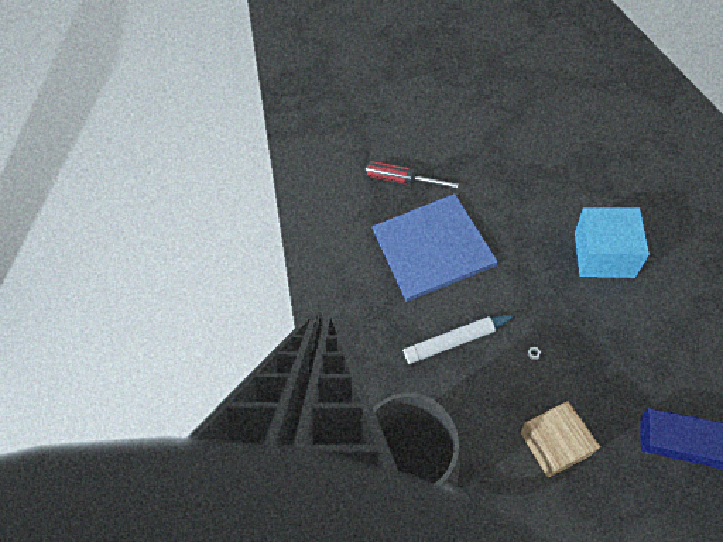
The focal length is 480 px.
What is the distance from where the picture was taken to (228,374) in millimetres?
1443

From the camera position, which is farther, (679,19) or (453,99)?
(679,19)

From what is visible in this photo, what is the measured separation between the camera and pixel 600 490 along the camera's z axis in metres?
0.372

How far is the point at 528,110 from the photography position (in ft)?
1.959

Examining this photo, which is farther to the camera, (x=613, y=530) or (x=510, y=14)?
(x=510, y=14)

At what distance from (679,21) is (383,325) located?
2.158 metres

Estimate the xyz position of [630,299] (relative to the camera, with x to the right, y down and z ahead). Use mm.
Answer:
(252, 27, 447)

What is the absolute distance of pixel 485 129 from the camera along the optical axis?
59.4cm

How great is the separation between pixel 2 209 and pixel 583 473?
7.961 ft

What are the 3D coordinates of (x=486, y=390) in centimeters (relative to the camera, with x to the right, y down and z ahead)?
(11.2, 10.7, 42.7)

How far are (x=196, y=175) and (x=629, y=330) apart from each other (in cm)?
180.9

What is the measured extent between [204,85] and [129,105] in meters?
0.377

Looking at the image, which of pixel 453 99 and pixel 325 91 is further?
pixel 325 91

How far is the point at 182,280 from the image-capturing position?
5.459ft

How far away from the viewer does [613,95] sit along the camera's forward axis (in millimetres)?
585

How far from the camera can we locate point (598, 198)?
1.679 feet

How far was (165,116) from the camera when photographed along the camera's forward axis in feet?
7.147
